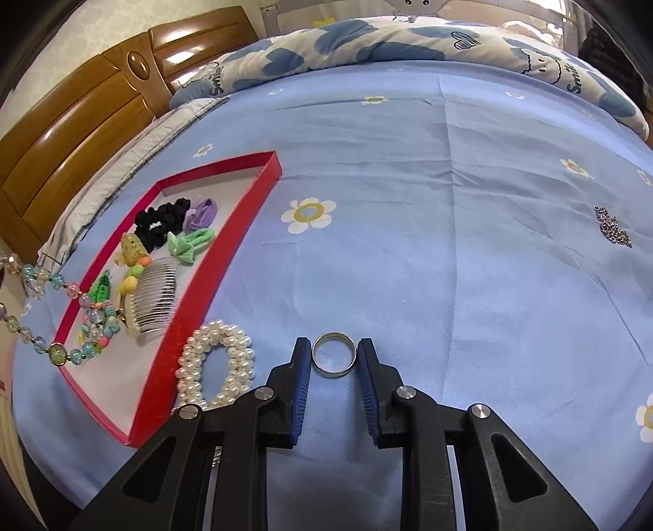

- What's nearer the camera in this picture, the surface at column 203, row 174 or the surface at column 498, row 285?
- Pretty sure it's the surface at column 498, row 285.
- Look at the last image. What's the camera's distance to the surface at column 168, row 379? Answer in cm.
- The camera is 11.8 cm from the surface at column 168, row 379.
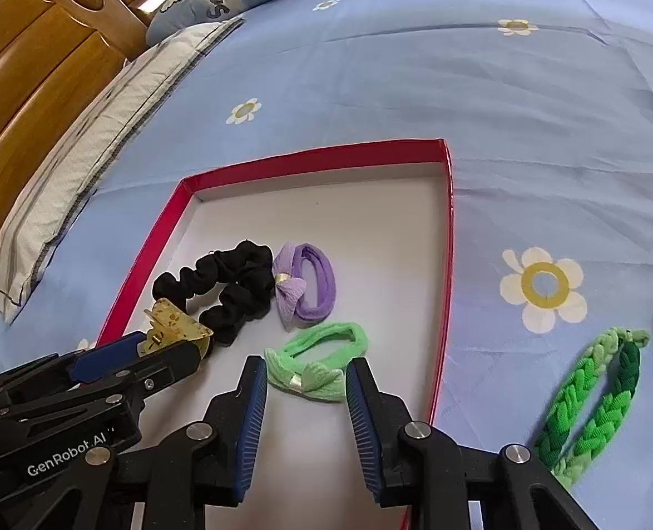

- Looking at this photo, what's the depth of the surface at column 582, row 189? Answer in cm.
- Its depth is about 15.5 cm.
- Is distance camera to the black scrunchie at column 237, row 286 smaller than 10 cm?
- nope
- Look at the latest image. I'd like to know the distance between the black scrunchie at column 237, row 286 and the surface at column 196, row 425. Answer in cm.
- They're about 11.5 cm apart.
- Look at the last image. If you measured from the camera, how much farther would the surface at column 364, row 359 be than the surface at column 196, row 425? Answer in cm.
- The surface at column 364, row 359 sits 4.2 cm further back.
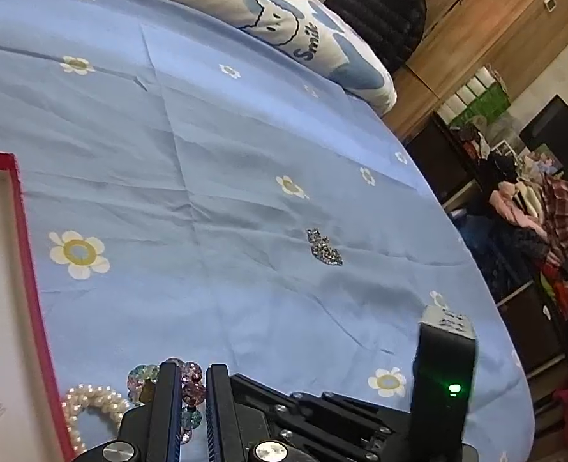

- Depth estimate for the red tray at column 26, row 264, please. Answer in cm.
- About 20.3 cm from the camera.
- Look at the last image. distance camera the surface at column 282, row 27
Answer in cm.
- 95.3 cm.
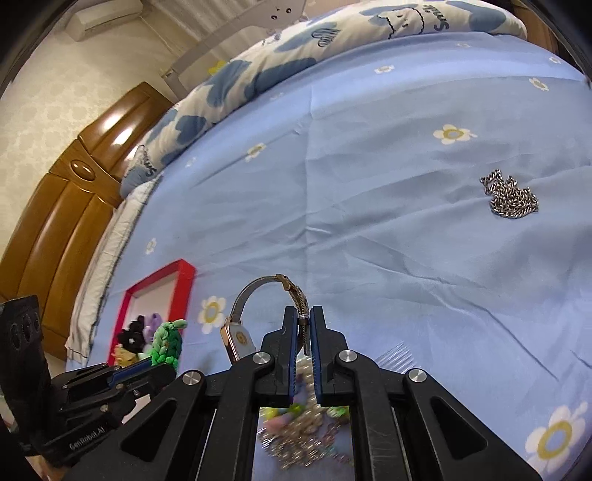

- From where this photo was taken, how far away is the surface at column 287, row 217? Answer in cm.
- I'd say 24.4 cm.
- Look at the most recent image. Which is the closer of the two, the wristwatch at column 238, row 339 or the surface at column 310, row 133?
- Closer: the wristwatch at column 238, row 339
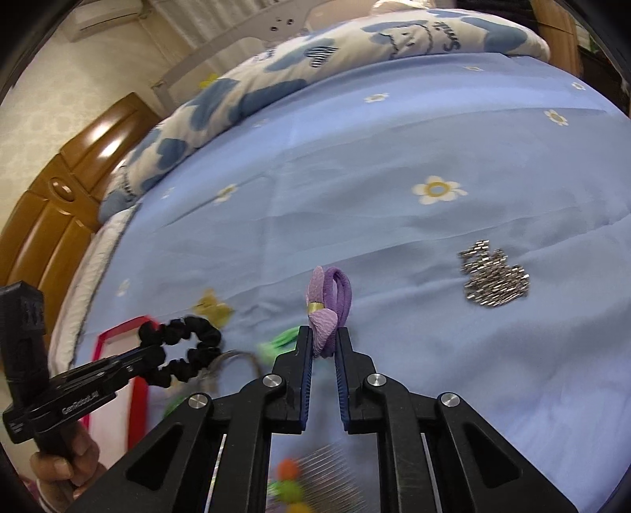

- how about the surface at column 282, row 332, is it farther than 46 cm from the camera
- nope
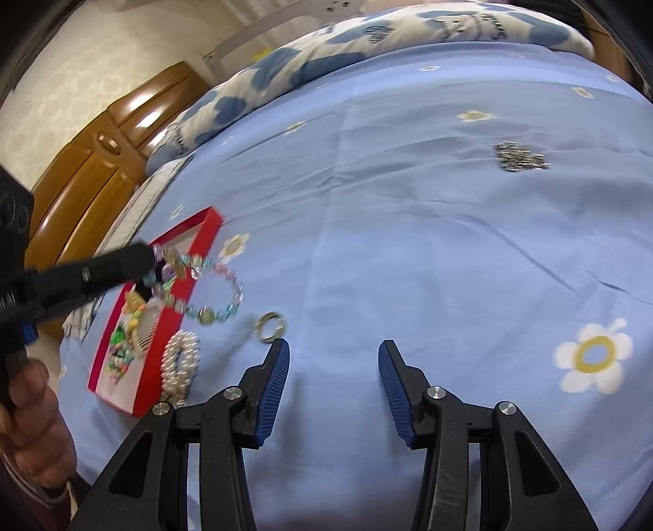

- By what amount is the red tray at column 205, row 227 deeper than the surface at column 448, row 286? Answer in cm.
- 15.5 cm behind.
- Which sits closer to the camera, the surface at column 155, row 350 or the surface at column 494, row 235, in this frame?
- It's the surface at column 494, row 235.
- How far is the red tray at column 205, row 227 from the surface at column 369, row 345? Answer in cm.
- Roughly 26.2 cm in a straight line.
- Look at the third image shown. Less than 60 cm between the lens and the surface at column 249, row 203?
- yep
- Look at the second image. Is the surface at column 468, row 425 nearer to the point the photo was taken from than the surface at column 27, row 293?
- yep
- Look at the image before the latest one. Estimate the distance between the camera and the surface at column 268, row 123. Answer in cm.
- 50.7 cm, roughly.
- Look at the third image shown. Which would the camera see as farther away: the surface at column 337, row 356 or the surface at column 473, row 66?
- Looks like the surface at column 473, row 66.
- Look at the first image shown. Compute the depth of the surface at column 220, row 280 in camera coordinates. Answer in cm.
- The surface at column 220, row 280 sits about 17.0 cm away.
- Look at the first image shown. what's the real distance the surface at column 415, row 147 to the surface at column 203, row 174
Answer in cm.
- Roughly 25.6 cm.
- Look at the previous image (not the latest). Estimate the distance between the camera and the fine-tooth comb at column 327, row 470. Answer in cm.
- It's roughly 11.4 cm from the lens.
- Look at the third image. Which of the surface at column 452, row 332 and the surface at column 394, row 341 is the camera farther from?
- It's the surface at column 394, row 341.
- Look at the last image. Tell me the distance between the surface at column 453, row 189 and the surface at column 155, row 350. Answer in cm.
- Roughly 30.3 cm.
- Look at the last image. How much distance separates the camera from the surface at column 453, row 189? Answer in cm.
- About 17.8 cm.
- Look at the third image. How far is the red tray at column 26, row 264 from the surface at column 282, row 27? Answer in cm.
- They're about 95.1 cm apart.
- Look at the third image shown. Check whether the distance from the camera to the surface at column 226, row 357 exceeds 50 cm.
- nope
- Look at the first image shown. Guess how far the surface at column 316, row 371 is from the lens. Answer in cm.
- It's roughly 12.2 cm from the lens.
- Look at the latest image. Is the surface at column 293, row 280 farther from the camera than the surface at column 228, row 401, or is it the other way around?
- Looks like the surface at column 293, row 280.
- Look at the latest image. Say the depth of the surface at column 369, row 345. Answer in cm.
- Its depth is about 13.8 cm.
